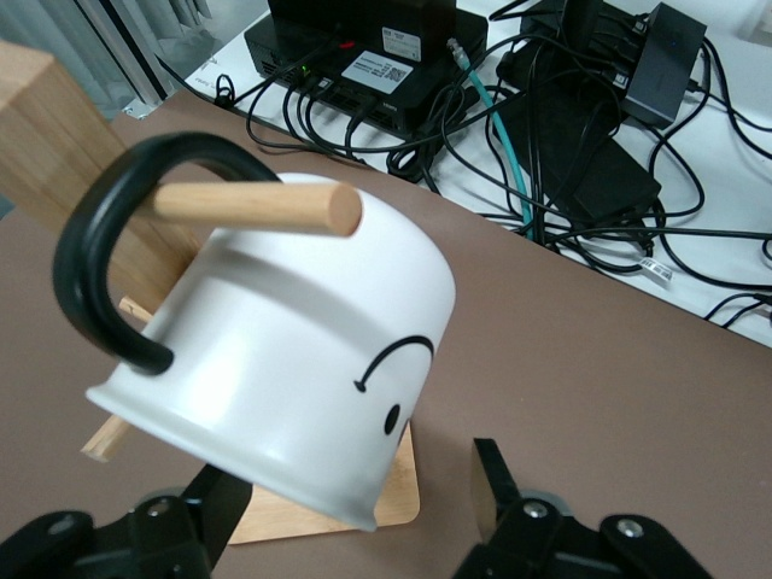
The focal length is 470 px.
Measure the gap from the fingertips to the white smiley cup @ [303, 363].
The gap between the jaw tips and the white smiley cup @ [303, 363] is about 6.3 cm.
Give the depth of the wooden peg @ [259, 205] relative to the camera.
Relative to the camera, the wooden peg @ [259, 205] sits at a depth of 9.1 cm.
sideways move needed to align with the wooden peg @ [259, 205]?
Taken left-right from the claw, the wooden peg @ [259, 205] is located 1.5 cm to the left.
